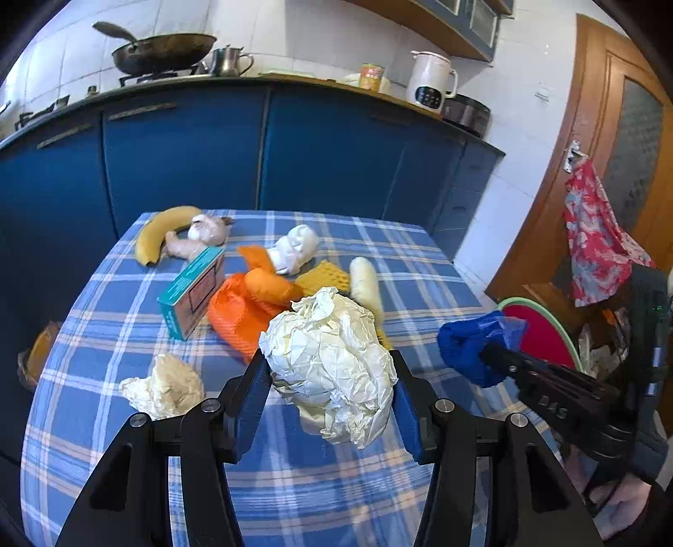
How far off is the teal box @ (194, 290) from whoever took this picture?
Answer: approximately 8.2 in
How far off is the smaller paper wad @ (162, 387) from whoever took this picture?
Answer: approximately 5.2 in
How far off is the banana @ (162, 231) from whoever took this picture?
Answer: approximately 11.8 in
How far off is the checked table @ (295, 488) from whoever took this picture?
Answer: approximately 5.5 in
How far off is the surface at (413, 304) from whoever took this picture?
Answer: approximately 12.3 in
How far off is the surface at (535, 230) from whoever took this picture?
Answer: approximately 39.3 in
